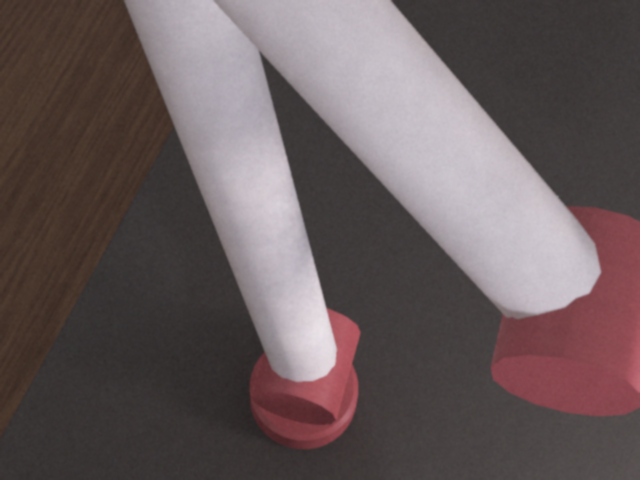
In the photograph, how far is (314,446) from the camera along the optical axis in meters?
1.058

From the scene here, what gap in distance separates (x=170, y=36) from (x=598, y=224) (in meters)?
0.207

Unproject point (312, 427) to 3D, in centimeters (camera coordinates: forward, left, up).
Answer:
(103.8, 0.6, -15.2)

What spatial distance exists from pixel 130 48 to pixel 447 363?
122.8 cm

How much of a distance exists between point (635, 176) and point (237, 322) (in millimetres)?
391

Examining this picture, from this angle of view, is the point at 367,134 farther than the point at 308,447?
No

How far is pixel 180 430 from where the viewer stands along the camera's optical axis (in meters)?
1.069

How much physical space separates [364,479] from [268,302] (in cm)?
28.9

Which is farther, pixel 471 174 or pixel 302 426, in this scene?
pixel 302 426

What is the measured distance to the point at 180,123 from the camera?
0.640 meters

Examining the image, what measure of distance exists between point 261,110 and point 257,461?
485 mm

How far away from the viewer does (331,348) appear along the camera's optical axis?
949mm

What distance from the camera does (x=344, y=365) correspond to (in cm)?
98.4

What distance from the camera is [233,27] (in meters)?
0.577

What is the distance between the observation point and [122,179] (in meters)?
2.067

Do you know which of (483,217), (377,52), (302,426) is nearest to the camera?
(377,52)

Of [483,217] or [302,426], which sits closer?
[483,217]

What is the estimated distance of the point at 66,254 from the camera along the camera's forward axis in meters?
2.011

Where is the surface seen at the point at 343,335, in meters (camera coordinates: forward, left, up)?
(0.985, -0.018, -0.073)

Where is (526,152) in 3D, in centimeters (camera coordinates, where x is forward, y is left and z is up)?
(118.7, -19.1, 8.1)

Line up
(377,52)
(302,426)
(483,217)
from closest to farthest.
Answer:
(377,52)
(483,217)
(302,426)

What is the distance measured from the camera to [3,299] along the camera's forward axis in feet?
6.485

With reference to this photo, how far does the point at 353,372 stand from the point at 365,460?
7.4 centimetres
